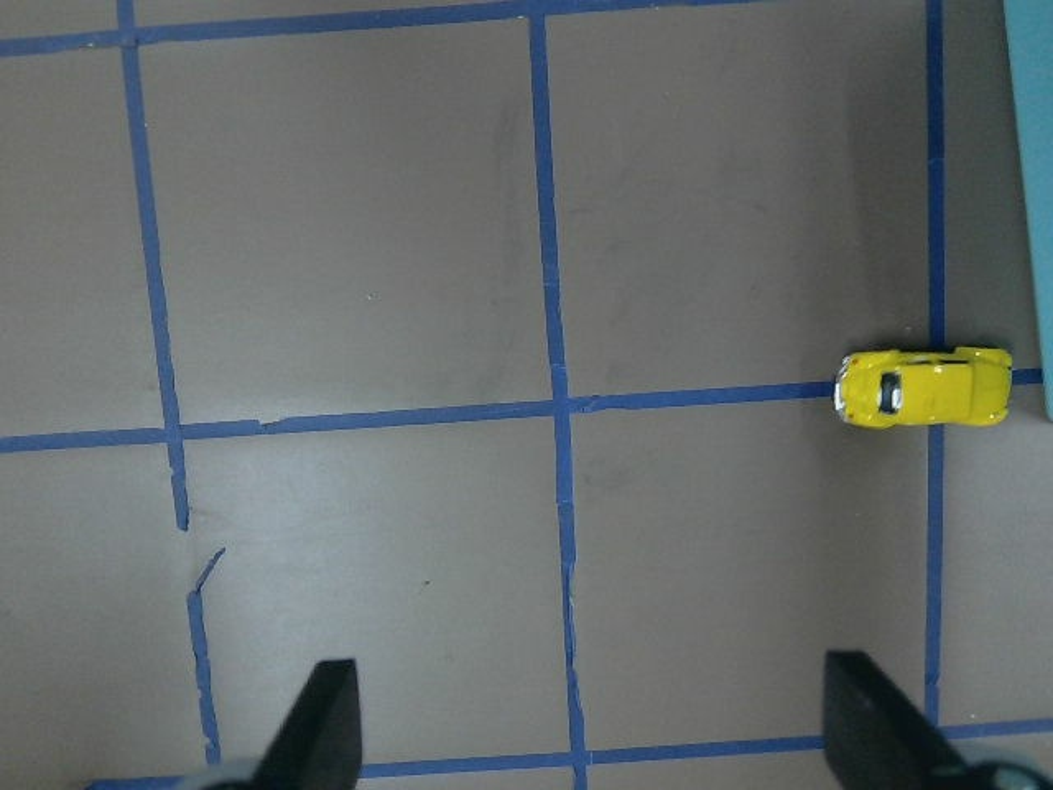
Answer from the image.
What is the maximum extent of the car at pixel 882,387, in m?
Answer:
About 0.100 m.
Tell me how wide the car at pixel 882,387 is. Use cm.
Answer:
About 4.2 cm.
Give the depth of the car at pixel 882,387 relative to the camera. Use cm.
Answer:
About 44.7 cm.
